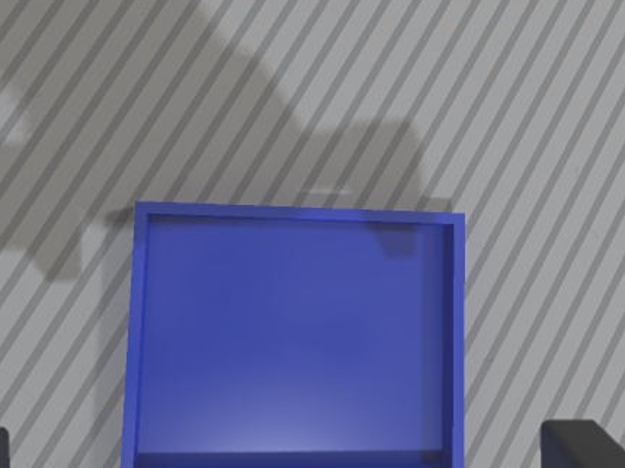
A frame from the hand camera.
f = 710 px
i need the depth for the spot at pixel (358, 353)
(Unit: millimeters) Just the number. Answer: 248
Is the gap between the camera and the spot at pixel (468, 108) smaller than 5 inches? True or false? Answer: false
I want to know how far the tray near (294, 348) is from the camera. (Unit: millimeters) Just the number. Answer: 245
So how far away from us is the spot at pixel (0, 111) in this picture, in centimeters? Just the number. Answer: 24.2
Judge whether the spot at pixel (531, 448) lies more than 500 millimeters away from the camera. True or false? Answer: false
